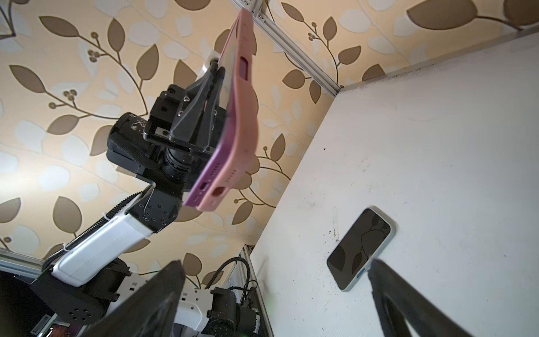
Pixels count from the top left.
[request] Is the phone at (371, 232) positioned less than 0.2 m from the arm's fingertips?
A: Yes B: No
[reply] B
